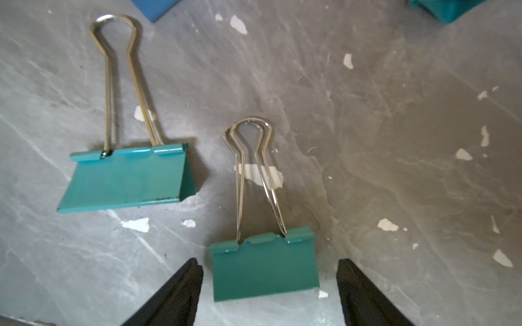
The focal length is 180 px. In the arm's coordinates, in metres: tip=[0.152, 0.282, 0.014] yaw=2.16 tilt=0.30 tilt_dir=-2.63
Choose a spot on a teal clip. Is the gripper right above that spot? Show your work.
Teal clip: at (269, 265)
Where the gripper would land: (267, 268)
Error right in the picture ≈ 0.001 m
Error up in the picture ≈ 0.007 m
Picture right, in the arm's axes = (cos(yaw), sin(yaw)) = (cos(2.16), sin(2.16)) = (-0.556, 0.831)
Picture up, in the arm's axes = (-sin(yaw), cos(yaw)) = (-0.831, -0.556)
Move = error right × picture right + error up × picture up = 0.001 × (-0.556, 0.831) + 0.007 × (-0.831, -0.556) = (-0.006, -0.003) m
Goal = tip + move = (0.152, 0.282) + (-0.006, -0.003) = (0.146, 0.279) m
Length of the move = √((-0.006)² + (-0.003)²) = 0.007 m
Lined up (within 0.02 m)? 0.007 < 0.02, so yes
